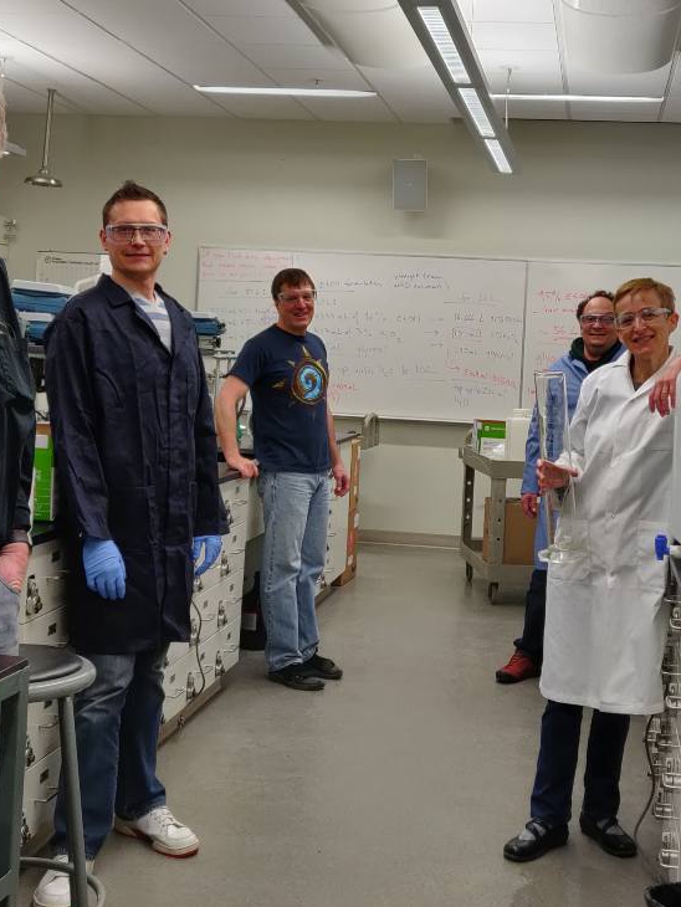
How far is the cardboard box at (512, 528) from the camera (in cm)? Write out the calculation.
Endpoints: (510, 497), (510, 566)
Real size ≈ 34.6 cm
Size in the image = 566 - 497 = 69 px
Focal length ≈ 1110 px
Depth = focal length * real size / size in the image = 1110 * 34.6 / 69 = 556.6 cm
